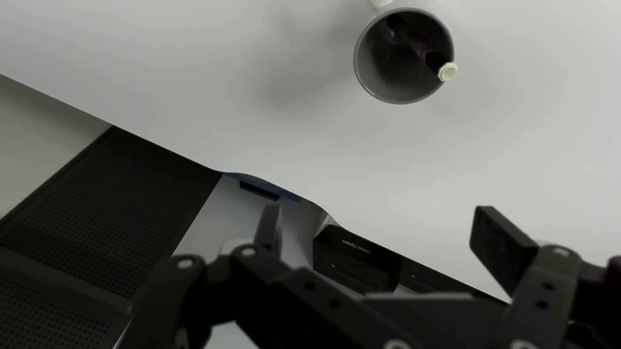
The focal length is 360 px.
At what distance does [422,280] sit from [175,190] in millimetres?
654

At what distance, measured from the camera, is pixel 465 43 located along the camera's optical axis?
0.408 metres

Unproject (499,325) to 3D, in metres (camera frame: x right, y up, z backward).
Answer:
(0.040, -0.032, -0.076)

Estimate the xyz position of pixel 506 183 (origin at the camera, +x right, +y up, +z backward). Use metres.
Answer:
(0.284, -0.010, -0.523)

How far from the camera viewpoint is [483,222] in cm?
15.0

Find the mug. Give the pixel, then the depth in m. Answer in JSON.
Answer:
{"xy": [383, 87], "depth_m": 0.341}

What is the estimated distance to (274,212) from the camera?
5.76 inches

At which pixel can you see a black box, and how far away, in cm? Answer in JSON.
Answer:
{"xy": [357, 252], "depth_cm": 83.5}

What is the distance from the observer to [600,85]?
1.334 ft

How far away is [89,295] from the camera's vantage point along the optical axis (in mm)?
643

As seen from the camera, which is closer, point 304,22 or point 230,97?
point 304,22

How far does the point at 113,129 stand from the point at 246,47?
0.655 meters

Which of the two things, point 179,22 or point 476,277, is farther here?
point 476,277

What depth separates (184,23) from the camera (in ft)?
1.525

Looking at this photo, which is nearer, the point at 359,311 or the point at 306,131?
the point at 359,311

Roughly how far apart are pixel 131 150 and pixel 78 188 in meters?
0.163

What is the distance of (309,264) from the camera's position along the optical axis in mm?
946

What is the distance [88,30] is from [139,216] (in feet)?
1.464

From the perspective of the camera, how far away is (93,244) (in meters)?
0.745
